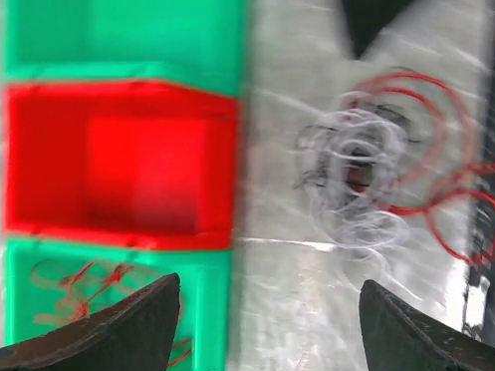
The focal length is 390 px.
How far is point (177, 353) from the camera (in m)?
0.35
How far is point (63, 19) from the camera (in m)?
0.34
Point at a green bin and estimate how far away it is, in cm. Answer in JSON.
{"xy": [216, 328], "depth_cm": 32.3}
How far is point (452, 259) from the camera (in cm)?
30.5
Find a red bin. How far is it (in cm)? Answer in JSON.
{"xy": [27, 159], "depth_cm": 32.0}
